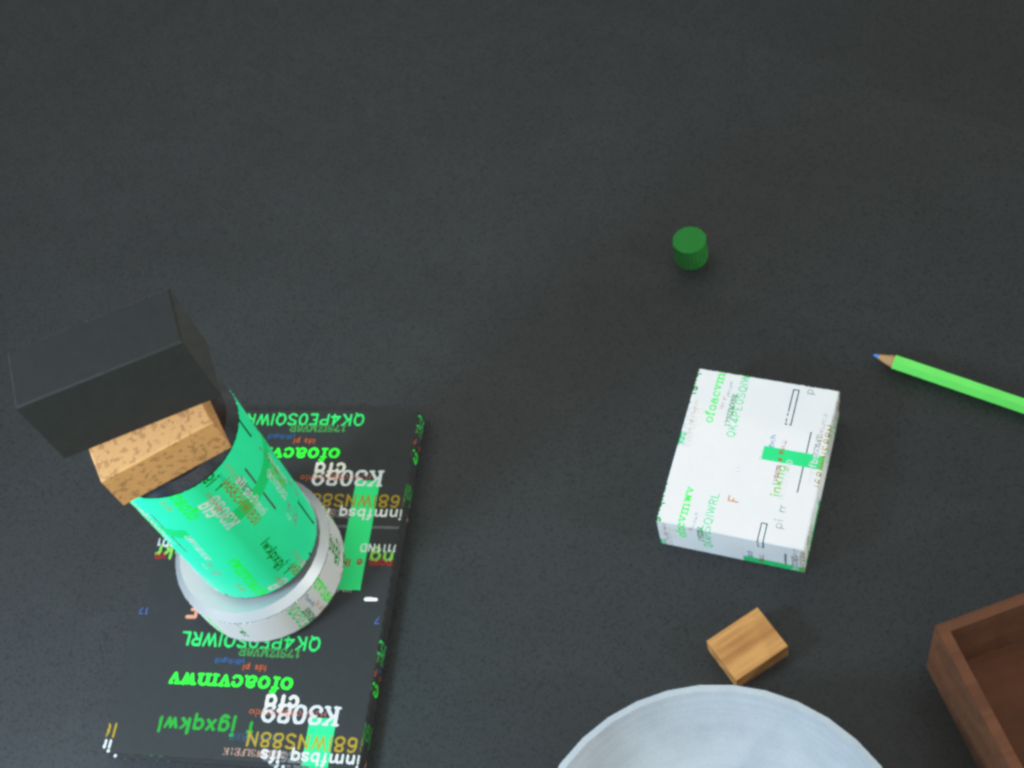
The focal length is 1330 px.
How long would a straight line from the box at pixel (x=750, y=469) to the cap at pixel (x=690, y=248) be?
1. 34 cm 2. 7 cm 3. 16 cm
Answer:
3
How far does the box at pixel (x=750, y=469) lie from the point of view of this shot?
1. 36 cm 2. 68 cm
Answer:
2
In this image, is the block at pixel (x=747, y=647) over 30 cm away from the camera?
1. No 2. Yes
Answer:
2
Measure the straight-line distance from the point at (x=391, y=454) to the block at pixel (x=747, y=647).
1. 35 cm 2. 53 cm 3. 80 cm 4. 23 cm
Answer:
4
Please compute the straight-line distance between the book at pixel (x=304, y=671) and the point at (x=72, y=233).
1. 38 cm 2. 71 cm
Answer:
1
